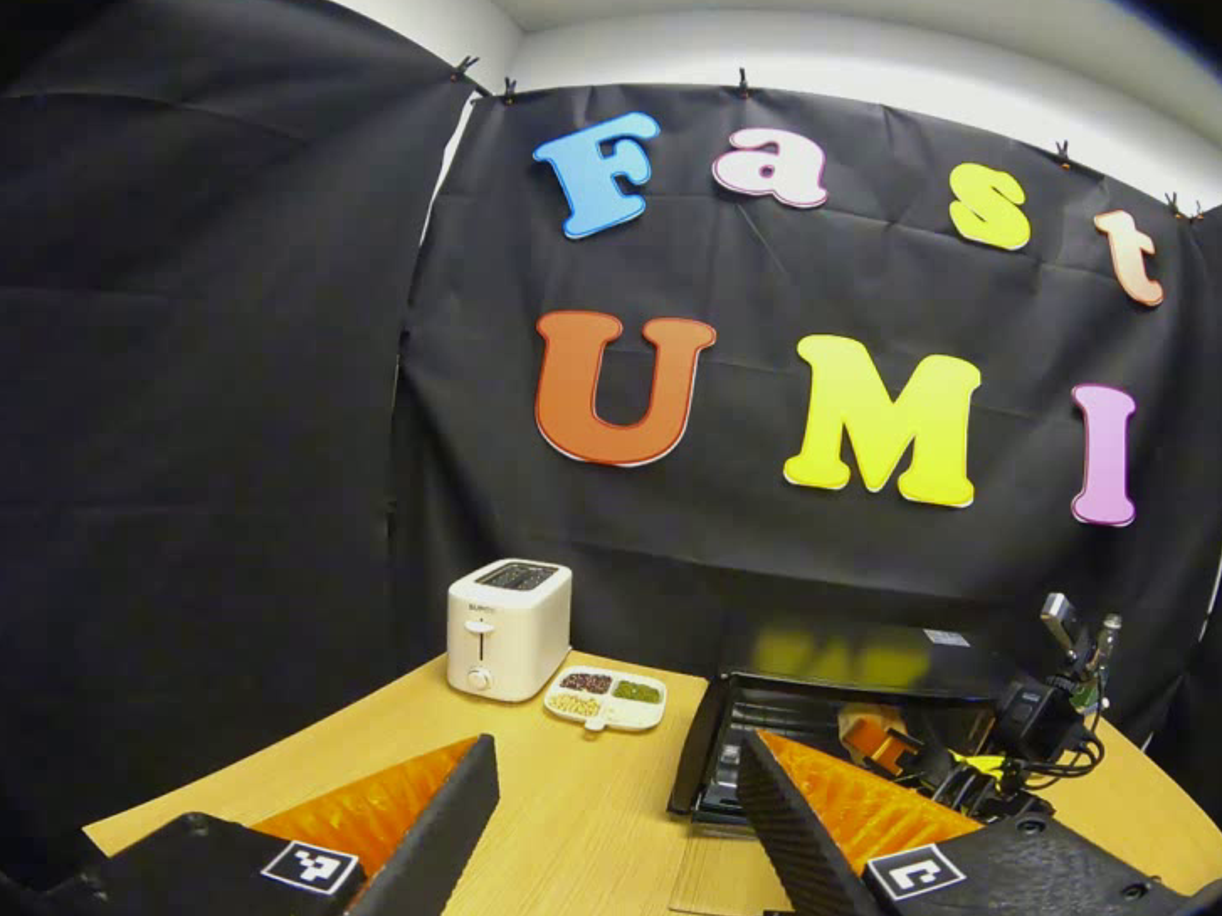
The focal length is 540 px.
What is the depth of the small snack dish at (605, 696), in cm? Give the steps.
Physical size ≈ 14.4 cm
Edges: (543, 694), (664, 705)
Size in the image = √((664 − 543)² + (705 − 694)²) = 121 px
Depth = focal length × physical size ÷ size in the image = 540 × 14.4 ÷ 121 = 64.3 cm
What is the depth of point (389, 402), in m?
0.831
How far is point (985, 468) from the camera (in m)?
0.728
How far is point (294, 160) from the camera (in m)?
0.555
